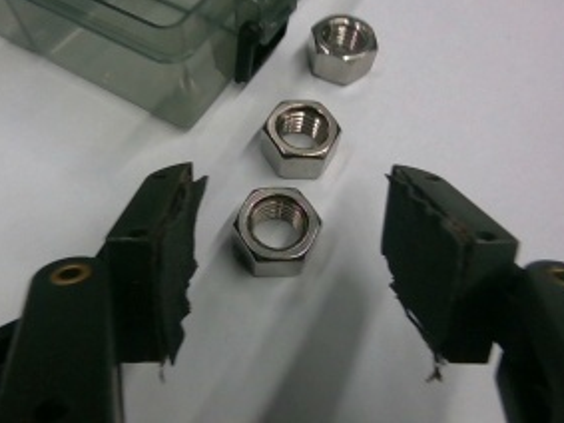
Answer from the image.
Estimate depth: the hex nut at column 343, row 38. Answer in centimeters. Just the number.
14.8

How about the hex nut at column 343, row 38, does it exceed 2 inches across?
No.

